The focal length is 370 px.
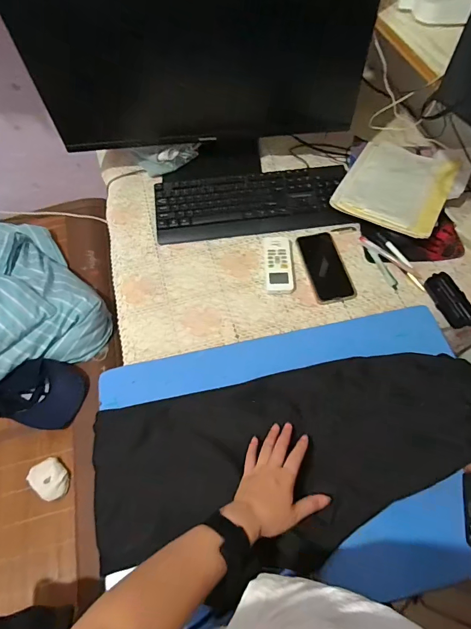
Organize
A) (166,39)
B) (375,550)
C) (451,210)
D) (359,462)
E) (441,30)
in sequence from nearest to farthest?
(375,550)
(359,462)
(441,30)
(166,39)
(451,210)

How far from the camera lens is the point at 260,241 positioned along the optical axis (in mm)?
788

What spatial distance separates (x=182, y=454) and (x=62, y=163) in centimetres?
111.6

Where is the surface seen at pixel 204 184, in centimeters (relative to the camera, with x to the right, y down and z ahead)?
(-7.1, -29.2, 83.8)

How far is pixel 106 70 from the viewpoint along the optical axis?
2.488 ft

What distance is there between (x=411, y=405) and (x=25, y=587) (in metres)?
0.888

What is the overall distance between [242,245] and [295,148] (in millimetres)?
329

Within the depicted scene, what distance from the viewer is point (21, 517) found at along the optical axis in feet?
2.867

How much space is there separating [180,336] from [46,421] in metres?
0.522

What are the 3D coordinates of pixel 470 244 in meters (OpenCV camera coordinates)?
(0.485, -0.145, 0.769)

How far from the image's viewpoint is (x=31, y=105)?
1045 millimetres

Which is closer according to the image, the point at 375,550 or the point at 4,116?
the point at 375,550

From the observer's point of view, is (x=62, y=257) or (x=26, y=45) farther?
(x=62, y=257)

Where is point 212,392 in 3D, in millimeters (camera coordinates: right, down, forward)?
(-36, 123, 582)

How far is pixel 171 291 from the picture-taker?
0.742 m

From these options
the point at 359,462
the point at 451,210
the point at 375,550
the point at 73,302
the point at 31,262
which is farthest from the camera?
the point at 31,262

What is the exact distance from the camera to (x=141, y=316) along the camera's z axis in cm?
71.5

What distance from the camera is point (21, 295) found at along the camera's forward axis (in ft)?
3.176

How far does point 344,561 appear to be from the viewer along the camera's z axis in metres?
0.471

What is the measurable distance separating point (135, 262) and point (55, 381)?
445 millimetres

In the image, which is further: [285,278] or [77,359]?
[77,359]

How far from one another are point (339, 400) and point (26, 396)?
0.808 m

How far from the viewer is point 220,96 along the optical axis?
82.9cm
